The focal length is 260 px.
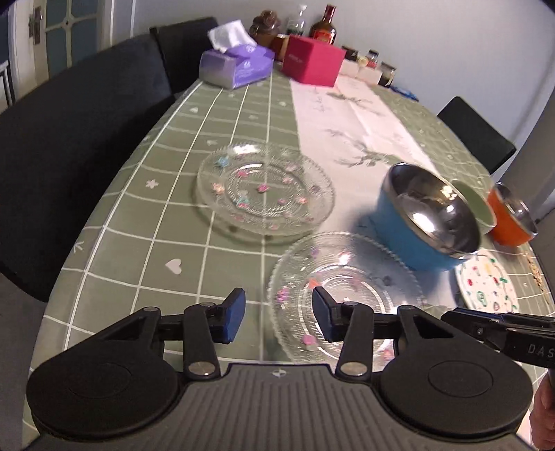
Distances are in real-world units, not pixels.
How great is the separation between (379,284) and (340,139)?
269 millimetres

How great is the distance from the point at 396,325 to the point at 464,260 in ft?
0.550

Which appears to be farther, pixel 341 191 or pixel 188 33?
pixel 188 33

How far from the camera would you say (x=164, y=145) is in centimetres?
29.7

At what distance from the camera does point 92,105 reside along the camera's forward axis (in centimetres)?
22.8

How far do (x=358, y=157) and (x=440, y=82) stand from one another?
3.096 feet

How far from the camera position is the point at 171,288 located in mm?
186

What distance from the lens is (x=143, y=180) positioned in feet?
0.823

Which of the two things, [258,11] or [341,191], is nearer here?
[341,191]

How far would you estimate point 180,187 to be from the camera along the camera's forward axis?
0.257 m

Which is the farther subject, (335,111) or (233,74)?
(335,111)

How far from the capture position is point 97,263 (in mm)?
179

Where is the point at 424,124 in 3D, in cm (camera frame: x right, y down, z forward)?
(44.1, -32.2, 64.2)

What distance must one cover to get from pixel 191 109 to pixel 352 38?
2.579 ft

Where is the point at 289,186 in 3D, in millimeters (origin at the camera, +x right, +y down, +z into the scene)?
(13, -52, 295)

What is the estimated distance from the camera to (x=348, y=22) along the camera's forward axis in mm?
705

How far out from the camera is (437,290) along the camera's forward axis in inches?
9.54

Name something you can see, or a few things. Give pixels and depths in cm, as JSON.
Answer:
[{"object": "long table", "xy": [146, 222], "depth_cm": 21.9}]
